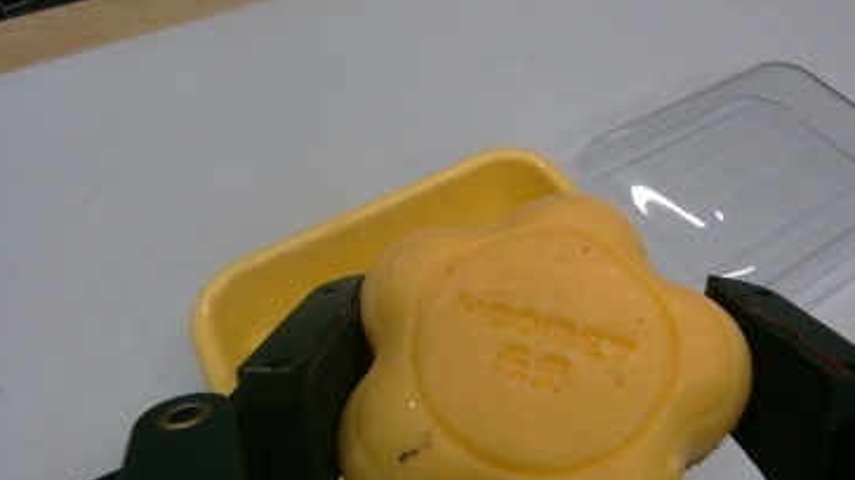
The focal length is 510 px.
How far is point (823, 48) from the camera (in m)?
0.280
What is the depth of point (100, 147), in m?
0.229
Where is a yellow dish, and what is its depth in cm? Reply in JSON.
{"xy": [345, 248], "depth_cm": 17.0}
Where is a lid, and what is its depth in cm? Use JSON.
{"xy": [757, 175], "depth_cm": 23.0}
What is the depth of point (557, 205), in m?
0.076
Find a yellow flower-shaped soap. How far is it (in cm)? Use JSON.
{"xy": [535, 387], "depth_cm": 5.9}
